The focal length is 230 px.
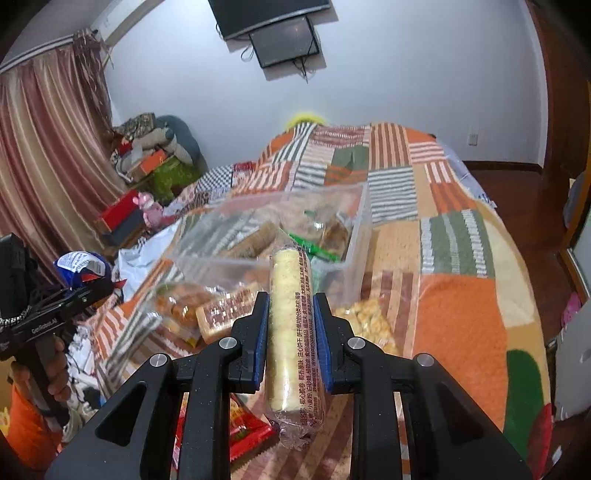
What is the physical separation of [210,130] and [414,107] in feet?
4.901

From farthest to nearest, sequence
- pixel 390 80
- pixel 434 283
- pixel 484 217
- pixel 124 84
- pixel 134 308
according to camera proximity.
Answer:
pixel 124 84 → pixel 390 80 → pixel 134 308 → pixel 484 217 → pixel 434 283

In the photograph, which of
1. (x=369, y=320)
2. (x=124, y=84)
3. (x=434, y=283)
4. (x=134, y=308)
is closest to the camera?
(x=369, y=320)

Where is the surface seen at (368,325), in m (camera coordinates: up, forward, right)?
(-0.066, 0.173, 0.066)

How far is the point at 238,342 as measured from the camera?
0.260 feet

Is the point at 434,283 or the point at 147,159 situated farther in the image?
the point at 147,159

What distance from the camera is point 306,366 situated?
0.085m

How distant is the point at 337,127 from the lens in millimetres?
715

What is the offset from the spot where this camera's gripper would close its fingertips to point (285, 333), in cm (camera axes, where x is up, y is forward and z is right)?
(-0.2, -3.3, -0.3)

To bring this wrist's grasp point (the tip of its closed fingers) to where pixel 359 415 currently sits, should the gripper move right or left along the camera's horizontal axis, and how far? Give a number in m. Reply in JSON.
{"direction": "right", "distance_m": 0.018}

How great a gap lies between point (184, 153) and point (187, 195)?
23.46 inches

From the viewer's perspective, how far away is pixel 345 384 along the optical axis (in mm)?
66

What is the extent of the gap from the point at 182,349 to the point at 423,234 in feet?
1.091

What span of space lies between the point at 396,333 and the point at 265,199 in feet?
0.885

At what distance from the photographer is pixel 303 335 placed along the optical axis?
0.313 feet

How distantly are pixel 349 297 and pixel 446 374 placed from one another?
14.5 centimetres

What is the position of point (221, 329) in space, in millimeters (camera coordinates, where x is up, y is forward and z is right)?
(-76, 189, -61)

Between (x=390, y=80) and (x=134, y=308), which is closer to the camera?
(x=134, y=308)

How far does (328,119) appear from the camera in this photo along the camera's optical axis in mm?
1354

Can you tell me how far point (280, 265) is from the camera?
126mm

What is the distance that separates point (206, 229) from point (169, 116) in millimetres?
1659

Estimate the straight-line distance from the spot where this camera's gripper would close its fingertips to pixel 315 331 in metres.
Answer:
0.031

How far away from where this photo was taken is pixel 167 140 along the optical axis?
142.4 centimetres

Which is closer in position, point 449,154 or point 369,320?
point 369,320

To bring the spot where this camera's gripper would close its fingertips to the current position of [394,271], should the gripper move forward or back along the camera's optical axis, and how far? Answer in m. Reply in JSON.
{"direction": "forward", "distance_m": 0.107}

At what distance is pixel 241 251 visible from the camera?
315 mm

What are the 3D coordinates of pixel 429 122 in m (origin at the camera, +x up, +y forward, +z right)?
(0.838, 1.173, 0.956)
